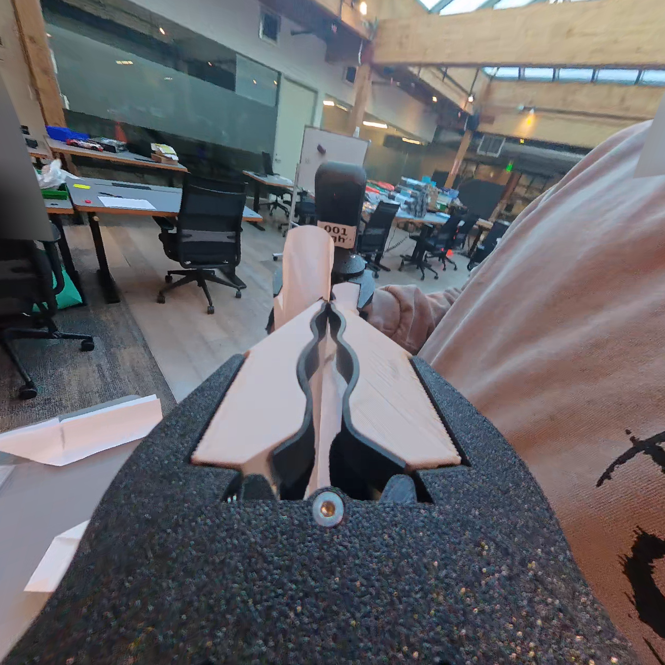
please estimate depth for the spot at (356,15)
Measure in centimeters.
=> about 475.7 centimeters
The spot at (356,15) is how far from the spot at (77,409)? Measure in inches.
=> about 271.7 inches
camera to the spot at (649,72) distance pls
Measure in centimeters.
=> about 488.6 centimeters
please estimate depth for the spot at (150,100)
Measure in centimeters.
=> about 447.2 centimeters
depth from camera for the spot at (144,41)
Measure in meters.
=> about 4.141 meters
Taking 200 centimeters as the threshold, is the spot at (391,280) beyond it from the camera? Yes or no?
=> yes
